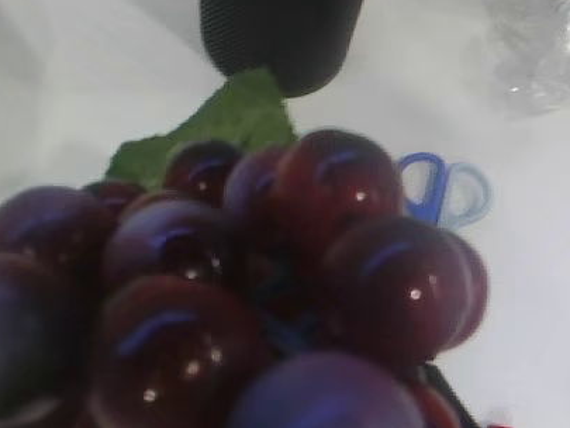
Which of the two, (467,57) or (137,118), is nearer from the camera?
(137,118)

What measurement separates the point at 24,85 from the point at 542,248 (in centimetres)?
27.4

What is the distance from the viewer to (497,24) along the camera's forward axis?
39.8 centimetres

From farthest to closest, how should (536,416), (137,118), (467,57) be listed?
(467,57) → (137,118) → (536,416)

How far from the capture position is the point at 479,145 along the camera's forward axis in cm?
37.1

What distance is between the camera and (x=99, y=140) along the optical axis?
35.0cm

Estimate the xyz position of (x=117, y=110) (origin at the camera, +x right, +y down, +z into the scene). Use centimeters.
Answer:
(-8.3, -5.1, 35.7)

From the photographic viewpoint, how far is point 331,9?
302 mm

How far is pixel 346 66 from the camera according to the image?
1.241ft

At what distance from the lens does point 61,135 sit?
1.146 feet

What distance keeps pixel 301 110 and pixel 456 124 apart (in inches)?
3.36

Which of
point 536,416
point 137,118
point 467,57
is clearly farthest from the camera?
point 467,57

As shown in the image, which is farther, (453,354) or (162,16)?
(162,16)

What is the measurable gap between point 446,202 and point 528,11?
136 mm

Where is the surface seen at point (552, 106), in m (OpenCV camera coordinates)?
(0.151, -0.061, 0.384)

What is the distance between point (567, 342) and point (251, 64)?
211 millimetres

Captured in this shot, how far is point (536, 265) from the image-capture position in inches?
13.84

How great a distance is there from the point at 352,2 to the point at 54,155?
159 mm

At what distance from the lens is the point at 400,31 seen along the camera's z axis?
1.278 feet

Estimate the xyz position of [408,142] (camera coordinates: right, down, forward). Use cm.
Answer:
(6.6, -3.8, 36.7)

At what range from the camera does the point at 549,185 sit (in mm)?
367

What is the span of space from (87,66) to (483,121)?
20.9 centimetres

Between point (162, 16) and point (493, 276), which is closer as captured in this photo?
point (493, 276)
